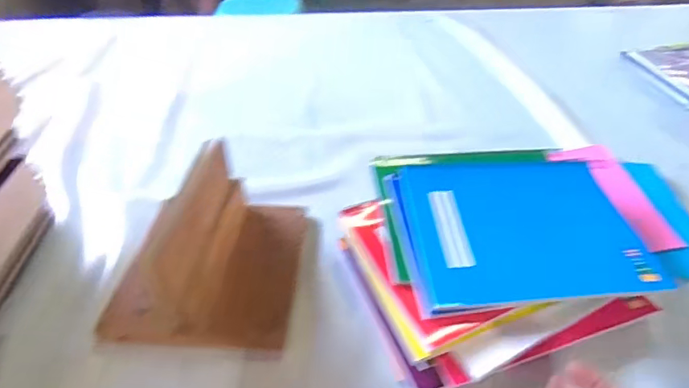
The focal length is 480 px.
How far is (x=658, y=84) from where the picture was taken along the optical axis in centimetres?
88.1

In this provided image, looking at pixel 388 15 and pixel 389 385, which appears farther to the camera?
pixel 388 15

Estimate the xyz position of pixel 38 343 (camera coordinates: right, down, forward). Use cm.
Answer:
(-31.8, 15.5, 51.1)

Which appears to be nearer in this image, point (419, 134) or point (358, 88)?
point (419, 134)

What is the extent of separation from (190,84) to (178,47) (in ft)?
0.48

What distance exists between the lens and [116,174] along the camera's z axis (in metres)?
0.73

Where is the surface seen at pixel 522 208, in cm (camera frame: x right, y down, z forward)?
(21.3, 1.7, 58.0)

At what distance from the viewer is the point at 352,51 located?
1.03m

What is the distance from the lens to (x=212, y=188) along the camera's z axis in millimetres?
545

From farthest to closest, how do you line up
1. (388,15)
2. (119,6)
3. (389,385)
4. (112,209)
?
(119,6)
(388,15)
(112,209)
(389,385)

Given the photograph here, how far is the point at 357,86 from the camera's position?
93.9 centimetres

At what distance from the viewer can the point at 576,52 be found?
101.1 cm

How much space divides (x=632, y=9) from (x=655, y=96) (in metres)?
0.36

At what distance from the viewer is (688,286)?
54.8 cm

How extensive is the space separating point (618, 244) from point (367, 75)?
579 millimetres

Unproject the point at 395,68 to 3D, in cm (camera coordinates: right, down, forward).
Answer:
(10.3, -25.5, 97.8)

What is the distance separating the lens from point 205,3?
211.5 centimetres

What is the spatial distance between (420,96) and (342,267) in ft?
1.45

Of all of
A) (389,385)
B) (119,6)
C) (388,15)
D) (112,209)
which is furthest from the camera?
(119,6)

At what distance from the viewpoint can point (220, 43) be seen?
1048 millimetres

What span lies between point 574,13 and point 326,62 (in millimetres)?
576

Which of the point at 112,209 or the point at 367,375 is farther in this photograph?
the point at 112,209

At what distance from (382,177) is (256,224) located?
0.17 metres
